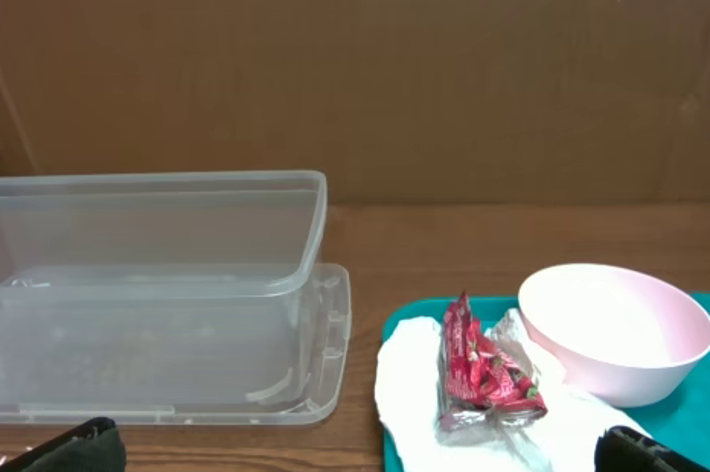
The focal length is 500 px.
Prompt: distance left right from fingers to the red snack wrapper (mm)? No need to be exact. Leave out the unit. Count right as positive.
Response: 76

Prompt: From the tips of the fingers, how far forward along the approach axis is the red snack wrapper (mm)? No need to be exact. Leave out the unit.
Response: 166

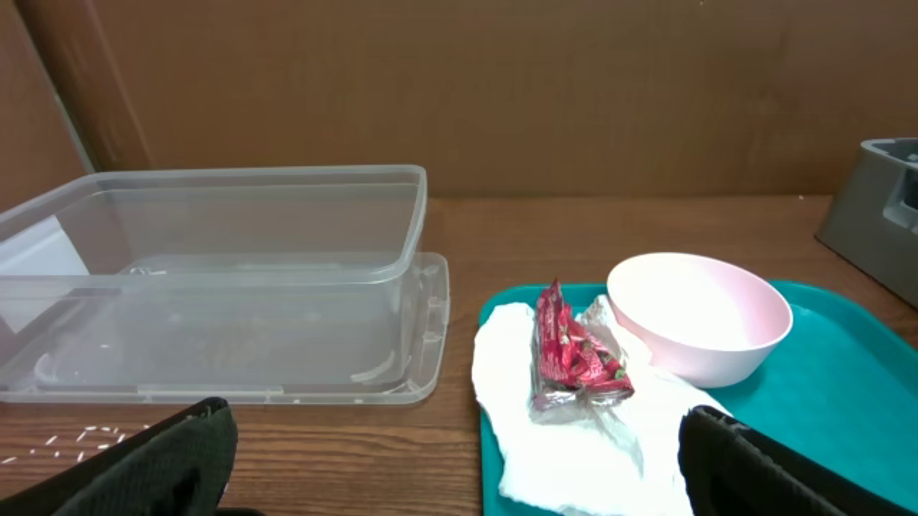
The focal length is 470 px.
Prompt: distance left right from fingers to the white napkin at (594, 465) (mm)? No need to be exact. Leave out the unit. Positive means right.
Response: 74

Prompt: From the tips of the fingers, how far forward along the approach axis is the white napkin (mm)? No need to be exact. Leave out the unit.
Response: 109

